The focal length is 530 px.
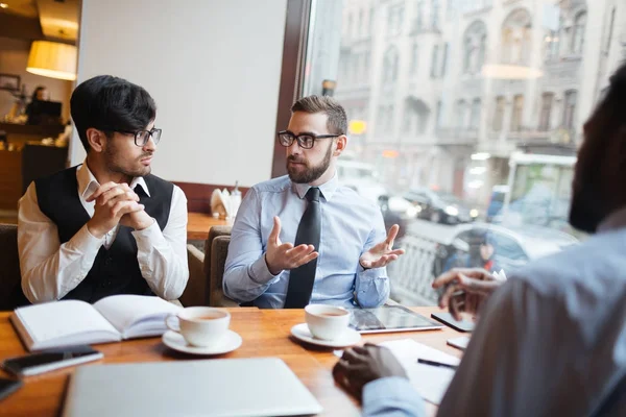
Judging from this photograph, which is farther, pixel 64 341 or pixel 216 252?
pixel 216 252

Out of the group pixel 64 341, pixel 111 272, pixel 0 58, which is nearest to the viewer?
pixel 64 341

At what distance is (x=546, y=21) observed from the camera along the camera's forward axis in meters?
2.43

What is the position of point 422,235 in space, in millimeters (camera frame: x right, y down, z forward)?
(725, 177, 3541)

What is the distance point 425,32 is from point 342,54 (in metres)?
0.72

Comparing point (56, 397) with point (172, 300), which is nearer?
point (56, 397)

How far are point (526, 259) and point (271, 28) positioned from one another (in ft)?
7.57

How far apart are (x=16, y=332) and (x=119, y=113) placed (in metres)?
0.84

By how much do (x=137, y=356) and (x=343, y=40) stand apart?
3185mm

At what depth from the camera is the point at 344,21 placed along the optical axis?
12.5 feet

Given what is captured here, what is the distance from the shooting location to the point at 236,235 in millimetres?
1935

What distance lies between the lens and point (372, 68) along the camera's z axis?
12.1 feet

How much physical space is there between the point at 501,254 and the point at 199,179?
202cm

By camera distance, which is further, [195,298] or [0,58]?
[0,58]

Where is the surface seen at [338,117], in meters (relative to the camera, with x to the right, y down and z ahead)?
(0.10, -0.37, 2.13)

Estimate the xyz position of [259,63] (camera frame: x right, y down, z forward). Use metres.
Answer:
(-0.37, -1.00, 3.67)

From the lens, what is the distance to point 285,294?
6.26ft

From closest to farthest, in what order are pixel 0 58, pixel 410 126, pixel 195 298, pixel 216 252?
1. pixel 216 252
2. pixel 195 298
3. pixel 410 126
4. pixel 0 58

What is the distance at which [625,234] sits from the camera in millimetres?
641

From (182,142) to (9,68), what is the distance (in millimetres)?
7016

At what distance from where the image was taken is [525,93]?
259 cm

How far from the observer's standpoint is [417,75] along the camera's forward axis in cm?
341

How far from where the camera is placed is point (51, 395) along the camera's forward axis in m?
0.87
